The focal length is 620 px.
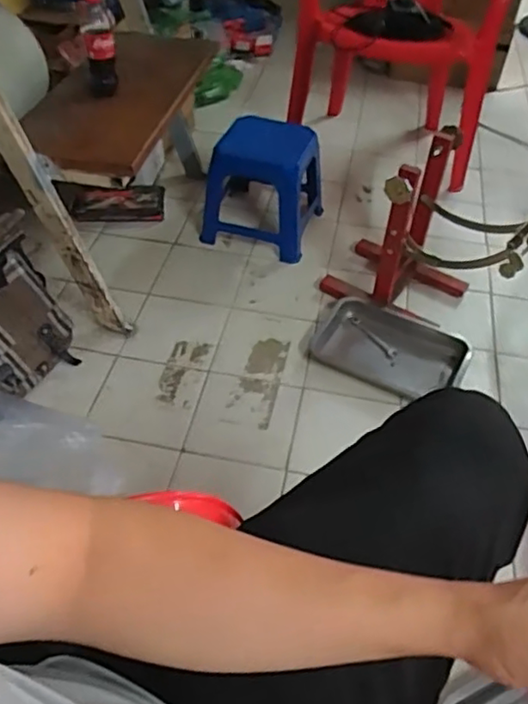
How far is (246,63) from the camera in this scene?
86.29 inches

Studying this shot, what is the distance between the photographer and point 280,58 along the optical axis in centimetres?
223.0

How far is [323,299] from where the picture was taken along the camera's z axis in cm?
141.5

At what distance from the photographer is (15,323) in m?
1.155

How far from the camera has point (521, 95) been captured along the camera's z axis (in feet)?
6.920

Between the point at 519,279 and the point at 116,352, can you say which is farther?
the point at 519,279

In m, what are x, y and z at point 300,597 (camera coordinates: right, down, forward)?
(0.021, 0.141, 0.366)

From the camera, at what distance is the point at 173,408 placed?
1.211 metres

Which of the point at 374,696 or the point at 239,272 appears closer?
the point at 374,696

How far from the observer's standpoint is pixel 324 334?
4.287ft

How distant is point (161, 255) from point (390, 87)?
1093 mm

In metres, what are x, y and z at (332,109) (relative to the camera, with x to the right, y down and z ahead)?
(0.215, -0.763, 1.927)

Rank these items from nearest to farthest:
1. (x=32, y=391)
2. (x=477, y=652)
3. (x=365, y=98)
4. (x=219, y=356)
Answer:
(x=477, y=652) < (x=32, y=391) < (x=219, y=356) < (x=365, y=98)

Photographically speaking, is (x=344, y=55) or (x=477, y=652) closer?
(x=477, y=652)

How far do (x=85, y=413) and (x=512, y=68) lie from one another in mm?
1871

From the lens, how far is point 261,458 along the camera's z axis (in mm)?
1157

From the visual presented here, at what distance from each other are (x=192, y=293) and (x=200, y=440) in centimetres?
39.0

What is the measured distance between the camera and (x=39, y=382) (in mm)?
1200

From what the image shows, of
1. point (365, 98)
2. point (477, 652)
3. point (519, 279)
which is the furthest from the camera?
point (365, 98)

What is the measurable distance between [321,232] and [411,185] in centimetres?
44.3

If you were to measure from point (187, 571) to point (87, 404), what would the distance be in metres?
0.880

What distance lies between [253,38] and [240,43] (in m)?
0.052

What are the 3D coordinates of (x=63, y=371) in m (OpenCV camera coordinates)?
(-0.396, 0.037, 1.239)
